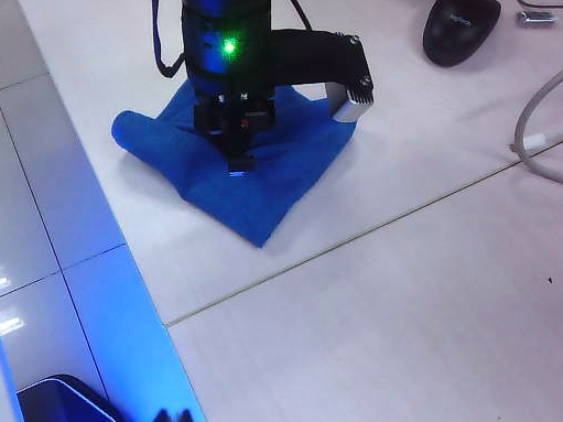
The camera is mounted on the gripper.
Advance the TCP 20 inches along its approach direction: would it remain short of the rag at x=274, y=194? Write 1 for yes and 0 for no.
0
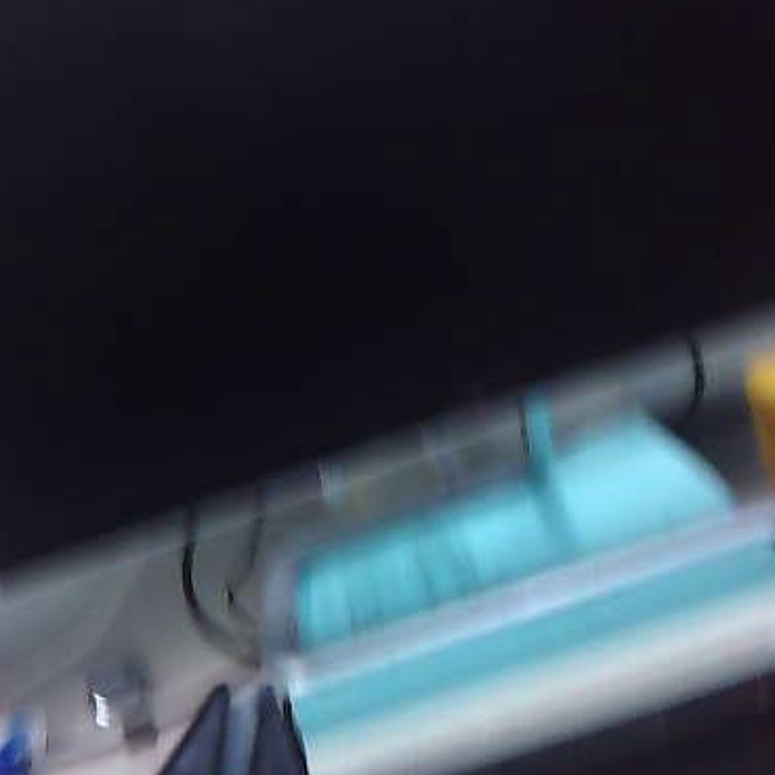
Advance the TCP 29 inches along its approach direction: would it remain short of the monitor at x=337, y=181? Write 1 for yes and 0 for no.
0
